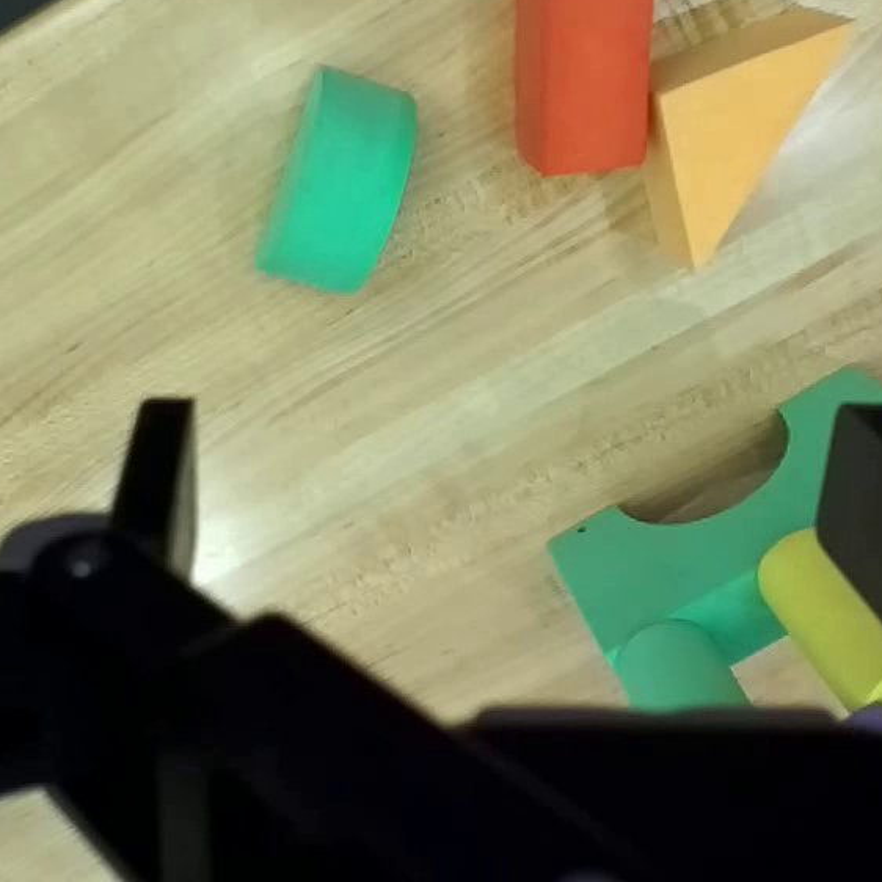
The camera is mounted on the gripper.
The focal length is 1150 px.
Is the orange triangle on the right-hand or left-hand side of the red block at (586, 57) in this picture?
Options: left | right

right

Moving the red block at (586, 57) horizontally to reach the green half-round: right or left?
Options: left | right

left

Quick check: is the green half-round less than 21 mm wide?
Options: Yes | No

No

